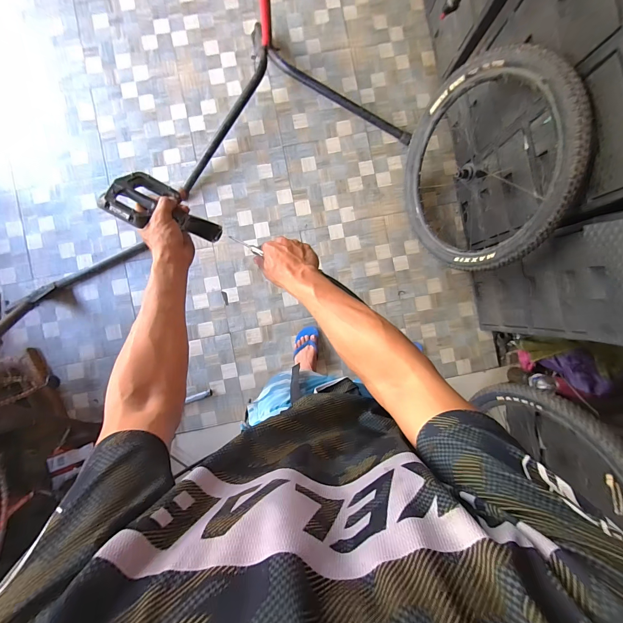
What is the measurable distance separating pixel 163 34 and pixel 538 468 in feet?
6.276

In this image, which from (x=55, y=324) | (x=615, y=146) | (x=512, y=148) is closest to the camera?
(x=615, y=146)

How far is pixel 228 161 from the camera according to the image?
136.4 centimetres

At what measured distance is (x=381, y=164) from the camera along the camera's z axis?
1.414m

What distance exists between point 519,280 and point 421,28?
4.040ft

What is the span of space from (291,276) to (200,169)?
1.128 metres

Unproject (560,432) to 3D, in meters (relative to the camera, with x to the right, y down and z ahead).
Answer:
(0.876, 0.425, 1.078)

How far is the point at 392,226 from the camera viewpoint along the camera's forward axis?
1407 mm

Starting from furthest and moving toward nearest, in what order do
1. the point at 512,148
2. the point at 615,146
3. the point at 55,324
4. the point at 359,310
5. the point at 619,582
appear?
the point at 55,324 → the point at 512,148 → the point at 615,146 → the point at 359,310 → the point at 619,582

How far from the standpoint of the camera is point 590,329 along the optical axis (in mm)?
853

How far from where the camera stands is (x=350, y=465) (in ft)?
0.987

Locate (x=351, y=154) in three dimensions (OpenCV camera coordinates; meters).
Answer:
(0.182, -0.713, 1.399)

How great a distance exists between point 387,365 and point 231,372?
1130 mm

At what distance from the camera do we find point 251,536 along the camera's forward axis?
0.661ft

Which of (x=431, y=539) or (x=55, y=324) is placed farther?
(x=55, y=324)

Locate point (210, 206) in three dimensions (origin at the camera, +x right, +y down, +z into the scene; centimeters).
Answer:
(-44.8, -46.7, 136.1)

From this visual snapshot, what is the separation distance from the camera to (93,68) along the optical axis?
1.325 metres

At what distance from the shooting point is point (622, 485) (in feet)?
2.751

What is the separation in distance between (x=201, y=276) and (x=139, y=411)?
1.101 metres

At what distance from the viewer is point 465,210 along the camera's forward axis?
138.8 centimetres

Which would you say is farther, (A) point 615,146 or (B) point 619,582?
(A) point 615,146

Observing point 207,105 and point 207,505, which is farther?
point 207,105

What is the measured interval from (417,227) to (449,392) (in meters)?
1.172
